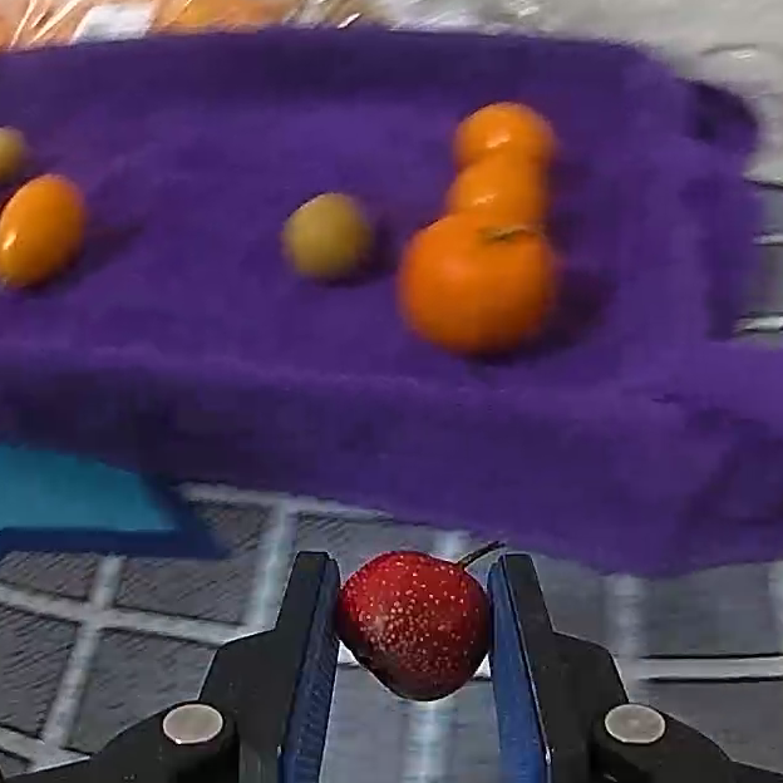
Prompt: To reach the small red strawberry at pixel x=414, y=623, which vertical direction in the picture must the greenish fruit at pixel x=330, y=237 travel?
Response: down

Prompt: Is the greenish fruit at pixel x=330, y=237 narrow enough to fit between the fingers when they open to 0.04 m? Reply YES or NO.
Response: YES

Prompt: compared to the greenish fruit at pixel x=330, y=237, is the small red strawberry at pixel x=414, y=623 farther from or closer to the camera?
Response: closer

